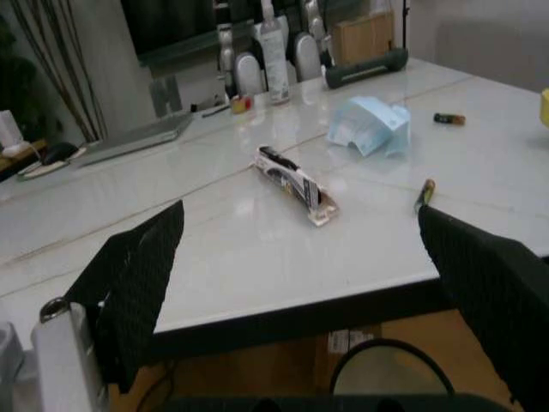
- What depth does the camera see the spot at x=511, y=378 at?
- 7.8 centimetres
- Which is nearer to us in this shot, the spot at x=207, y=215 or the spot at x=519, y=224?
- the spot at x=519, y=224
- Please estimate how far the spot at x=397, y=225 lies from the spot at x=519, y=224.
- 9.6 centimetres
- Which is closer to the camera if you compare the spot at x=464, y=146 and the spot at x=397, y=225?
- the spot at x=397, y=225
